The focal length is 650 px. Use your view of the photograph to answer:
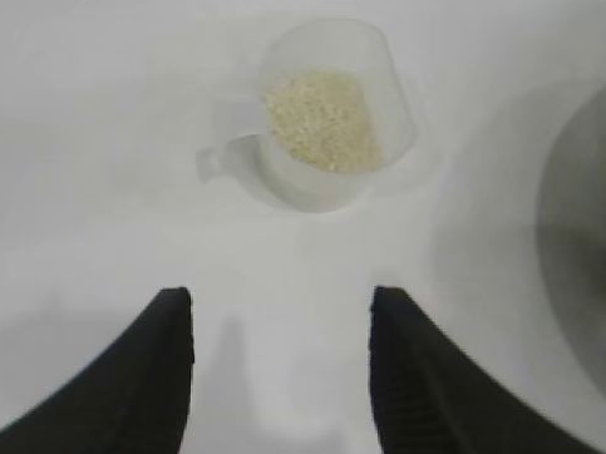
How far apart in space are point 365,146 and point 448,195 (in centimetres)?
6.6

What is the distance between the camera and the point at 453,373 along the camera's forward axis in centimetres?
9.2

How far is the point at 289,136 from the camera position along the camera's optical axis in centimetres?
29.5

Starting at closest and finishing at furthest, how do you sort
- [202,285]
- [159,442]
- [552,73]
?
[159,442] < [202,285] < [552,73]

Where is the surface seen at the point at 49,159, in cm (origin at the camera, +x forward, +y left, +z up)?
(32.0, 12.7, 3.4)

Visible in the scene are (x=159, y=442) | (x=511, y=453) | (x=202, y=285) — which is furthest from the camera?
(x=202, y=285)

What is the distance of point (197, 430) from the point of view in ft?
0.982

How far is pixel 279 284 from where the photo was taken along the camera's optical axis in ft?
1.050

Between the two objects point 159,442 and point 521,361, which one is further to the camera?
point 521,361

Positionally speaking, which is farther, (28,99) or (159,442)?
(28,99)

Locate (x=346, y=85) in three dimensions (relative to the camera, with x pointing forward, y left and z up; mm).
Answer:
(308, -21, 68)

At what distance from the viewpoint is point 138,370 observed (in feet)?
0.294

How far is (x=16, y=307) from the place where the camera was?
30.2cm

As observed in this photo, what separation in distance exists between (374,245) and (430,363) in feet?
0.778

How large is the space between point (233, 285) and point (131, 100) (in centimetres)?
11.0

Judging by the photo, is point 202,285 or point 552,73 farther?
point 552,73

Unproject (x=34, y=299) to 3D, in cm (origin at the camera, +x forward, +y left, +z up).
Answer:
(30.4, 12.6, -3.4)

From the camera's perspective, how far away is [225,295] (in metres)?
0.316

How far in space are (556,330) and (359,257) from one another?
10.4 cm

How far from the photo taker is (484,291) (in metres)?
0.331

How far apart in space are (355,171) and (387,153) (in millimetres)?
18

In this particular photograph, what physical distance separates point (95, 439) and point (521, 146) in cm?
32.1

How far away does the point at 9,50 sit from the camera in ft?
1.083
